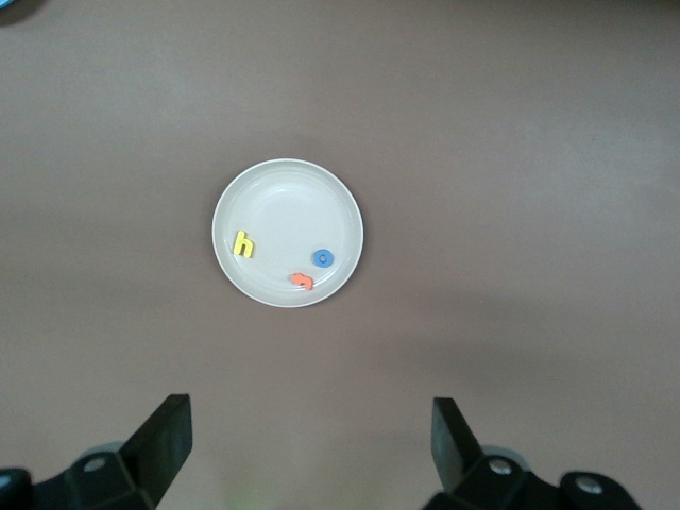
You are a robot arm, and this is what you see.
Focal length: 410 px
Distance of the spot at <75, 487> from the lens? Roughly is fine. 98 mm
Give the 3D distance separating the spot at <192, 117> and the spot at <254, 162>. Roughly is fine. 98 mm
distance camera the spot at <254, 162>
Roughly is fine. 549 mm
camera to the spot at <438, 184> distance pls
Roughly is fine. 557 mm
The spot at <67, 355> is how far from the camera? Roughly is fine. 598 mm
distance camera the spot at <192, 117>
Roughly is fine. 537 mm
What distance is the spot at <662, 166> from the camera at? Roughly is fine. 554 mm
